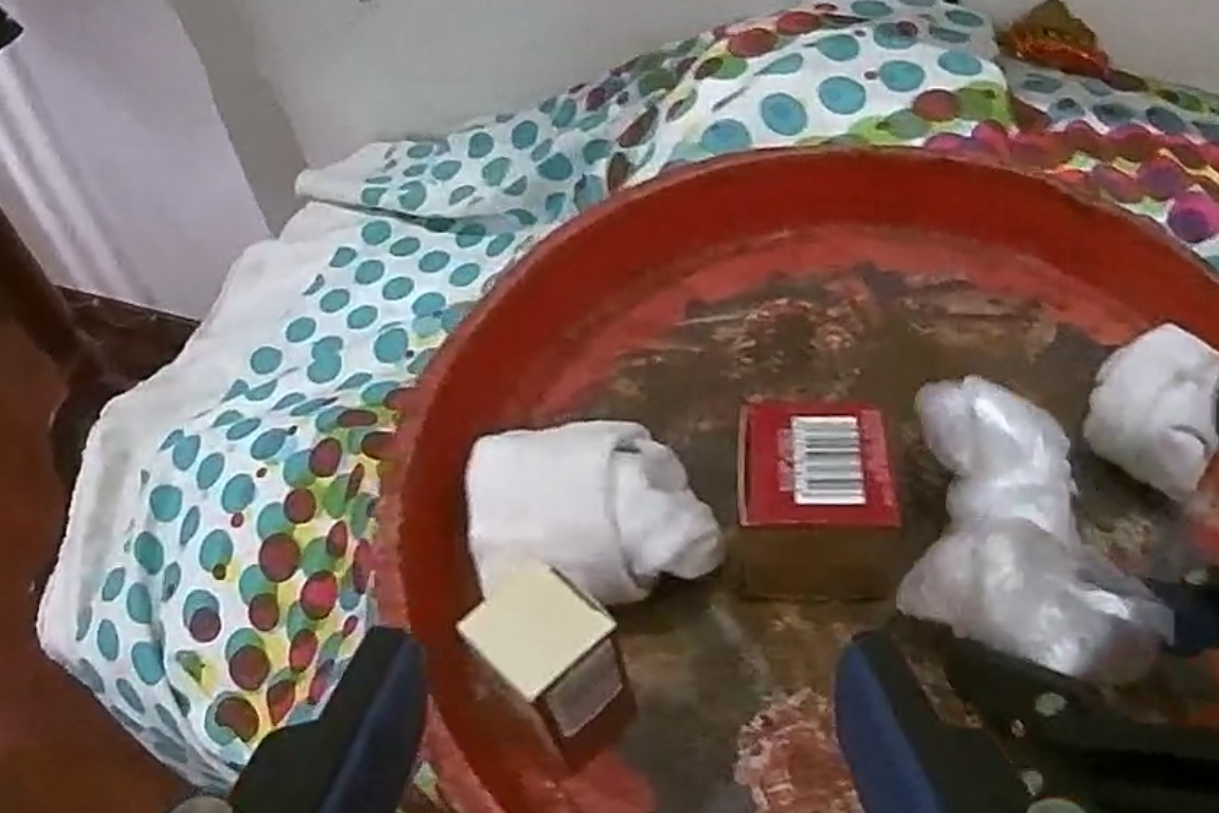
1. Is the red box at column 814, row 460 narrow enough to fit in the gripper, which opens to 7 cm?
yes
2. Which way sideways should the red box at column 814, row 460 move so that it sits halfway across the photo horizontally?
left
